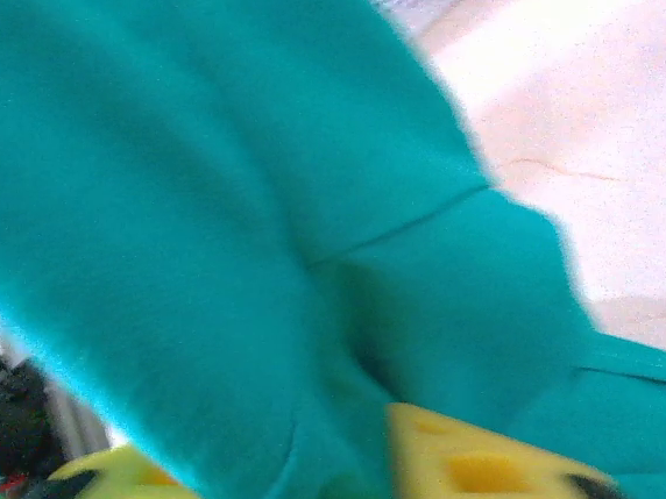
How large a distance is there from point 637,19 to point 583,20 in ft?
0.145

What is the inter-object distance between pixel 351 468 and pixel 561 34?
48.5 centimetres

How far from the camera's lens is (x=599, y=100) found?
14.72 inches

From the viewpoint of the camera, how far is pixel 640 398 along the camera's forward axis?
0.231 meters

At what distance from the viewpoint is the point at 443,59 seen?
0.490 metres

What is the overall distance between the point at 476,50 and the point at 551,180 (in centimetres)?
19.9

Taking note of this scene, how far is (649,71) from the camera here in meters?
0.370

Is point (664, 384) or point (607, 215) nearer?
point (664, 384)

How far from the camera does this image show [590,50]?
0.410 meters

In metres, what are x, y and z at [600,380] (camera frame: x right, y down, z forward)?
(0.141, 0.070, 0.241)

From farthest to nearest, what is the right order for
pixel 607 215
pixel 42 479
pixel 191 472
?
pixel 42 479, pixel 607 215, pixel 191 472

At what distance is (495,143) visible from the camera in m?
0.394

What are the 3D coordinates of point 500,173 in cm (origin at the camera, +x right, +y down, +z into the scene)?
(13.5, -6.1, 37.3)

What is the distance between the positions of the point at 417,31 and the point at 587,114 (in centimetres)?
23.2

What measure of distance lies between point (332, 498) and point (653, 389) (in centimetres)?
23.5

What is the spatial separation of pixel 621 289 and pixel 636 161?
107 millimetres

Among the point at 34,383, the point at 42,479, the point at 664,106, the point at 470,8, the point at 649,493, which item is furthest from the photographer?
the point at 470,8

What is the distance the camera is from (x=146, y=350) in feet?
0.175

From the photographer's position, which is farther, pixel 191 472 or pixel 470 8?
pixel 470 8

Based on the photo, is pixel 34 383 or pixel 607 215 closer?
pixel 607 215

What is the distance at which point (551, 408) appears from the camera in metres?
0.231

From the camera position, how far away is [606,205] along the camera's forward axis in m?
0.320

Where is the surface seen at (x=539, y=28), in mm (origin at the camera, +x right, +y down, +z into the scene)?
(203, -217, 455)
